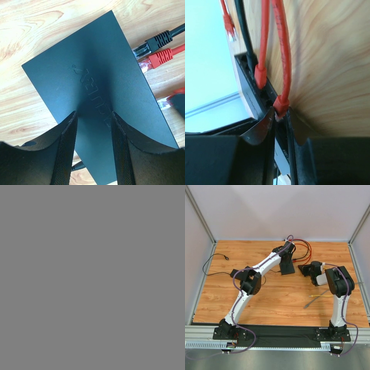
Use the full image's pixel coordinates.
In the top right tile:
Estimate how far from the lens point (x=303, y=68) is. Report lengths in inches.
The camera is 4.0 inches from point (x=303, y=68).
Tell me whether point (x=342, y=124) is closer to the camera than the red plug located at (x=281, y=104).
Yes
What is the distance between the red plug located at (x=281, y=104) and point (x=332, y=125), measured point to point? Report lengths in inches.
My estimate is 1.9 inches.
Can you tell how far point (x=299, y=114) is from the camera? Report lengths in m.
0.139 meters from the camera.
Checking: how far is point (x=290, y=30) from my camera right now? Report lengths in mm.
About 98 millimeters from the camera.
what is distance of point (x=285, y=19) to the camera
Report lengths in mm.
Looks like 87 millimeters.
